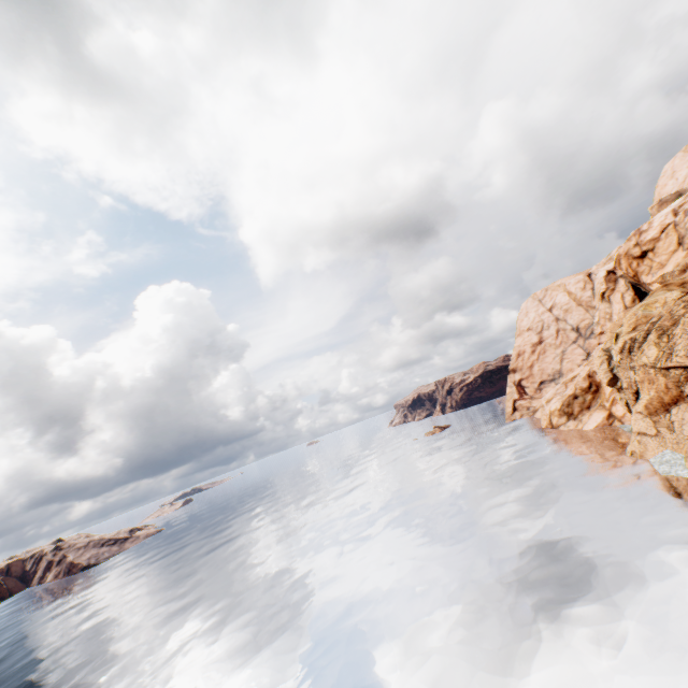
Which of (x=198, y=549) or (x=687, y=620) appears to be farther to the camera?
(x=198, y=549)

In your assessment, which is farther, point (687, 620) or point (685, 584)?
point (685, 584)

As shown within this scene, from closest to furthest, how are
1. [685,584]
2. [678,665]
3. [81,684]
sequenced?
1. [678,665]
2. [685,584]
3. [81,684]

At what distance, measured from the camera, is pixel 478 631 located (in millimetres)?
21000

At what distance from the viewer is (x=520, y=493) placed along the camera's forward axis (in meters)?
38.7

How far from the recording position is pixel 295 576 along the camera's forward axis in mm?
39406

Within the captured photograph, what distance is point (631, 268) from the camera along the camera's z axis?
54.2 metres

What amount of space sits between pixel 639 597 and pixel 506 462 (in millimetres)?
33732

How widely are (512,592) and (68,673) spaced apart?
1834 inches

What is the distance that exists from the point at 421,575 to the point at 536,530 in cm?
1068

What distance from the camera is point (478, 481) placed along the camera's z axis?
158 ft

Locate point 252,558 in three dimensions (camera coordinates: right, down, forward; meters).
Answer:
(-13.89, 32.42, 52.00)

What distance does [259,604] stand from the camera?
35781 mm

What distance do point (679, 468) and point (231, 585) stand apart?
50.6 meters

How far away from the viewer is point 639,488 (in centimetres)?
3034

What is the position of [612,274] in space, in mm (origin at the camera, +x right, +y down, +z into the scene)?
(48389, -12509, 62062)

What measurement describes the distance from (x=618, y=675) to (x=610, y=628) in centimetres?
295

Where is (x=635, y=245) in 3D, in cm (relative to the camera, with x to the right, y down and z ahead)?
(4489, -1513, 5291)

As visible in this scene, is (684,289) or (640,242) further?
(640,242)

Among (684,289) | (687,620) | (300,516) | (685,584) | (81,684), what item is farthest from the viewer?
(300,516)

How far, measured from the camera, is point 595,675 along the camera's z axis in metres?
15.7

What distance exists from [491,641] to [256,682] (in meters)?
16.5

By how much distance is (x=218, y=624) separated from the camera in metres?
34.9
